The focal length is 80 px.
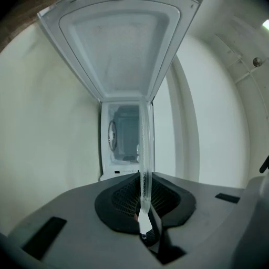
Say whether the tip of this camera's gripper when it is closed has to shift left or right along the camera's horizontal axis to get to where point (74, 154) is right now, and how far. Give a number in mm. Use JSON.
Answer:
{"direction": "left", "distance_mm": 190}

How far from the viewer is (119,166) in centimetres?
33.8

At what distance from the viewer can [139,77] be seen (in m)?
0.213

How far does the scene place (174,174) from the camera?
2.200 ft

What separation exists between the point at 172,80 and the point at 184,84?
0.183 metres

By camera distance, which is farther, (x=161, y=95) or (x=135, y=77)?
(x=161, y=95)

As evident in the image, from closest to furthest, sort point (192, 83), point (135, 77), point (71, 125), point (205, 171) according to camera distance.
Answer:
point (71, 125), point (135, 77), point (205, 171), point (192, 83)

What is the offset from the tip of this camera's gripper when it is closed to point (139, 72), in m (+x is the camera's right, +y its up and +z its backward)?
(-0.009, 0.231, -0.083)

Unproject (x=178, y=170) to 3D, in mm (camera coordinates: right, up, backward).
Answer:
(430, -369, -678)

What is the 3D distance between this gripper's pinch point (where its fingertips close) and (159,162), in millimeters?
648

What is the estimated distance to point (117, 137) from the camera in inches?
22.16

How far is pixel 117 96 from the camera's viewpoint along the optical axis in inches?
12.29

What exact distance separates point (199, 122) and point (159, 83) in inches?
24.45

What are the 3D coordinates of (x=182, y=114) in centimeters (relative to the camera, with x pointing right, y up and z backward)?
(51.6, 21.6, -75.1)

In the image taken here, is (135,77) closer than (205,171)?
Yes

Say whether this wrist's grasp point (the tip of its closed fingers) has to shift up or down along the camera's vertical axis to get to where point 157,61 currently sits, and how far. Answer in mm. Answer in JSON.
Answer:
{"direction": "up", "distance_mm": 231}

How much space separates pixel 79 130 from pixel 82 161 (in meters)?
0.098

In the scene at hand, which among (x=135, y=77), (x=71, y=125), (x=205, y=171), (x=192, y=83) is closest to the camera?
(x=71, y=125)

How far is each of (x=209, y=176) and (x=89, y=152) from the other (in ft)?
3.222

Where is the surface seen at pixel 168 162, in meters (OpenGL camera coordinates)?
(0.312, -0.264, -0.687)

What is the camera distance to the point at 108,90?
0.909 ft

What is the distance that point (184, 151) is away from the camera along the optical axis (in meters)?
0.702

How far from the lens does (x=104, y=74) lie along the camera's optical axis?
197 mm

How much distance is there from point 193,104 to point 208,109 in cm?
22.4

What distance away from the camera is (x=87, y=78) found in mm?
192

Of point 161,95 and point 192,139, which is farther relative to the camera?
point 161,95

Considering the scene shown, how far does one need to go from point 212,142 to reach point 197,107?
1.232 feet
